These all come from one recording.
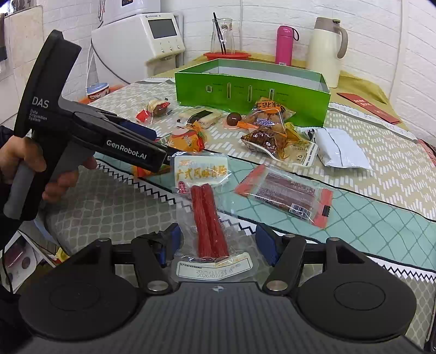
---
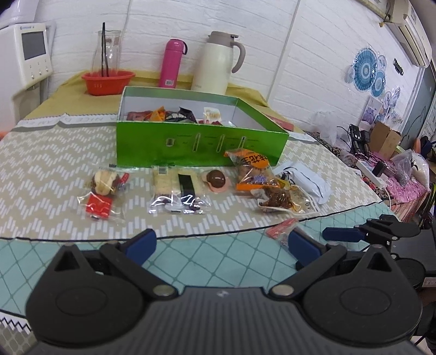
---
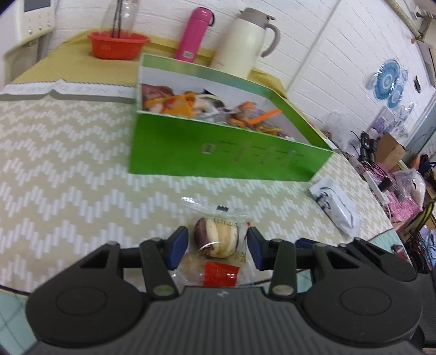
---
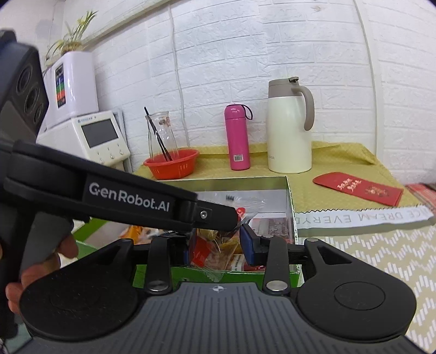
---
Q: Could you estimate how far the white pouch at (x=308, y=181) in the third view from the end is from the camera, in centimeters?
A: 31.0 cm
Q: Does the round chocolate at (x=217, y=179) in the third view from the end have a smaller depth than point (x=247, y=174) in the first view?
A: no
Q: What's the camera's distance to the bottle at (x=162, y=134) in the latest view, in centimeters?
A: 61.0 cm
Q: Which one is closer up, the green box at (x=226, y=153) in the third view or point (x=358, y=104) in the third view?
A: the green box at (x=226, y=153) in the third view
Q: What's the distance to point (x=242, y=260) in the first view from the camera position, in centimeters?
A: 12.9 cm
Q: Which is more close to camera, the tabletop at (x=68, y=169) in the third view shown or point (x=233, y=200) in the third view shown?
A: the tabletop at (x=68, y=169) in the third view shown
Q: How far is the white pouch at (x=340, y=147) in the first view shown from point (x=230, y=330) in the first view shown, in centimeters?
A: 25.0 cm
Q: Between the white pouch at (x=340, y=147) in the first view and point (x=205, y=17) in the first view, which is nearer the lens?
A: the white pouch at (x=340, y=147) in the first view
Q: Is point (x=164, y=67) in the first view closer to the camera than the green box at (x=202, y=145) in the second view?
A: no
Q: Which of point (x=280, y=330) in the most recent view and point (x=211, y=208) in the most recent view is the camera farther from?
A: point (x=211, y=208) in the most recent view
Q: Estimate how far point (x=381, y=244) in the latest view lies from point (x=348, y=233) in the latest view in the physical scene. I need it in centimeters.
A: 5.6 cm
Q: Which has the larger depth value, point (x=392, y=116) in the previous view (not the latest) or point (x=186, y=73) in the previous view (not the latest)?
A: point (x=392, y=116) in the previous view (not the latest)
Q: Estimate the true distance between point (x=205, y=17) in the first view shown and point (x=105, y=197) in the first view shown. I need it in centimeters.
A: 90.1 cm
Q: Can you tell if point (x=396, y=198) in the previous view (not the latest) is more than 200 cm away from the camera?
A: no
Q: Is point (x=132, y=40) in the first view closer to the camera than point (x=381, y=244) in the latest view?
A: no
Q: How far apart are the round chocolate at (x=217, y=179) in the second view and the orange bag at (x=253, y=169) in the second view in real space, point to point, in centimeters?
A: 5.1 cm
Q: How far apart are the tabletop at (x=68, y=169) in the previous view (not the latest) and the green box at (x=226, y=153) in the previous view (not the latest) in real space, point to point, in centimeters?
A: 16.2 cm
